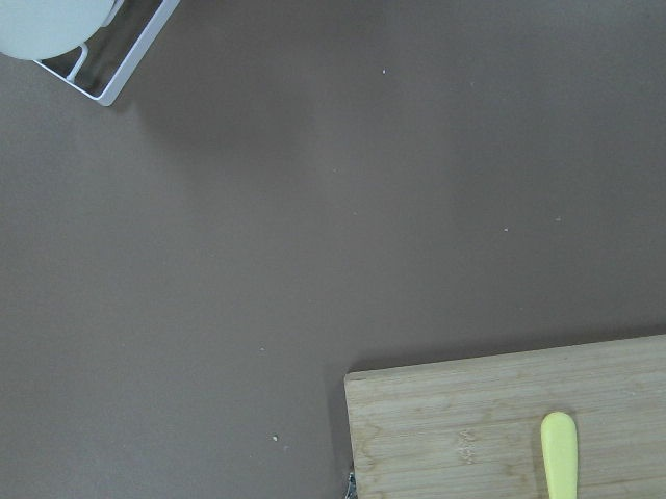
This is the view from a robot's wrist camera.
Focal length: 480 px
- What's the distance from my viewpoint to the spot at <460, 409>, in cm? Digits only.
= 30.7
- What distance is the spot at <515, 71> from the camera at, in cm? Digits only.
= 32.7
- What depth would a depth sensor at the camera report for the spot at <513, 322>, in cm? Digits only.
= 32.2
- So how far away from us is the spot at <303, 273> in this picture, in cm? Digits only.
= 32.3
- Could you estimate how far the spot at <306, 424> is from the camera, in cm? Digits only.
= 32.0
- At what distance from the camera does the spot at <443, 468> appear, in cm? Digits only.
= 30.5
